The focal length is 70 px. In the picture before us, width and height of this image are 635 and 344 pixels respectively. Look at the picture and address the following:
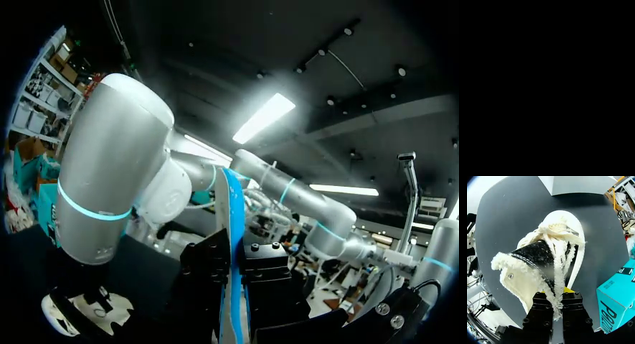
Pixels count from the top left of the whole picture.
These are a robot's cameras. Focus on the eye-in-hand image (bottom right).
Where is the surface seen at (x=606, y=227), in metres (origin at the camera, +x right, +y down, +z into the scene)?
(0.212, -0.127, 0.209)

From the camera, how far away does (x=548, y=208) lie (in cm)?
20.0

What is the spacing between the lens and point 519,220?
7.84 inches

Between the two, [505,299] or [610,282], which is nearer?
[610,282]

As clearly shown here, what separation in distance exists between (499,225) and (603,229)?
0.389 meters

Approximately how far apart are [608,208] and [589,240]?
0.222 m

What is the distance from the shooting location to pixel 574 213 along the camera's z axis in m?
0.203

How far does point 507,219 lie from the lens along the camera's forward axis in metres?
0.197

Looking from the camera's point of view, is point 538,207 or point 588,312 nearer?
point 538,207

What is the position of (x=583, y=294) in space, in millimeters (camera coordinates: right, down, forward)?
(114, 127, 228)

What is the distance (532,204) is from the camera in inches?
7.72

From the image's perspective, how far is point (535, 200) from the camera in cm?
19.4

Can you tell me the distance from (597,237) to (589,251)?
0.200ft

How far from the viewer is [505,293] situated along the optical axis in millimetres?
217

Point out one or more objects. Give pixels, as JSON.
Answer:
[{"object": "shoe", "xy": [547, 256]}]

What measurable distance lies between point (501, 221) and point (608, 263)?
16.95 inches

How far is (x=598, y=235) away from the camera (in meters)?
0.211
